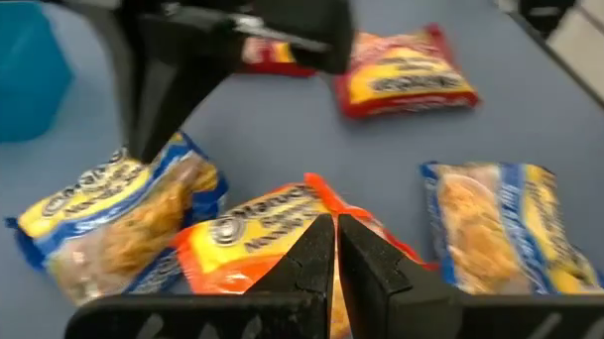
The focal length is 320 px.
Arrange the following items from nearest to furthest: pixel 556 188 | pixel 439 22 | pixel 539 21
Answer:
pixel 556 188
pixel 439 22
pixel 539 21

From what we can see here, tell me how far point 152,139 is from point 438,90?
0.838 feet

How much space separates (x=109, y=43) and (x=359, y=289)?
0.172m

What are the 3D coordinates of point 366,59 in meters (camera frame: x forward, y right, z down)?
(0.304, 0.061, -0.104)

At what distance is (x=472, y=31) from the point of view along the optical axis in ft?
1.347

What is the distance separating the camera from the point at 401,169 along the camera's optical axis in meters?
0.284

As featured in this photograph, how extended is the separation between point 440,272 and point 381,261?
6.75 inches

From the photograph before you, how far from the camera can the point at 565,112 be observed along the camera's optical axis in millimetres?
330

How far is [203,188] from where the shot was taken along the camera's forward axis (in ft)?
0.782

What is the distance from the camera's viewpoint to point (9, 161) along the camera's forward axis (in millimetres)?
283

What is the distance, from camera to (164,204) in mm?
220

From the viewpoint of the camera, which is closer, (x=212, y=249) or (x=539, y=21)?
(x=212, y=249)

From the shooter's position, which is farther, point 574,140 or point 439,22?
point 439,22

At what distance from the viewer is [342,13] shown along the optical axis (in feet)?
0.443

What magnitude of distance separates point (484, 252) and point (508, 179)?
66mm

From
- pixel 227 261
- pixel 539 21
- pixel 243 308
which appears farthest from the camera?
pixel 539 21

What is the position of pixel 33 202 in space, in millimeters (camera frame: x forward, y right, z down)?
(259, -217, 27)

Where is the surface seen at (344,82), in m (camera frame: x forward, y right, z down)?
(0.308, 0.041, -0.083)

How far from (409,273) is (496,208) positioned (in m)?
0.193

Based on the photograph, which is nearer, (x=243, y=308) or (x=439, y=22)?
(x=243, y=308)

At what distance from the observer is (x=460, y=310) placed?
36 millimetres

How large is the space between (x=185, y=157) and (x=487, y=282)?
22.0 cm

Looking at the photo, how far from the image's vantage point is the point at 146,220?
0.213m
